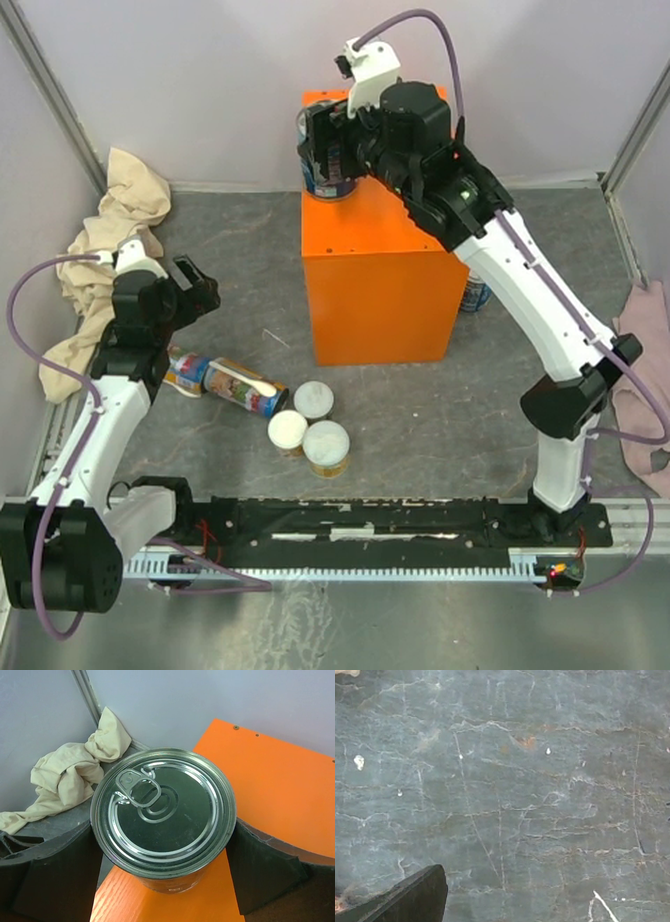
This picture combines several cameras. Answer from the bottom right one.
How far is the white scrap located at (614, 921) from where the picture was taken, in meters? 0.327
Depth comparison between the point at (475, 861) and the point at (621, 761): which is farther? point at (621, 761)
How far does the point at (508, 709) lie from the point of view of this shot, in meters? 0.352
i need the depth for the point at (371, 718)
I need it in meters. 0.323
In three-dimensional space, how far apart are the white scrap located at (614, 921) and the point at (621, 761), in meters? 0.141
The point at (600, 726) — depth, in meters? 0.371
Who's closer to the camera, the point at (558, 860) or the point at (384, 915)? point at (384, 915)
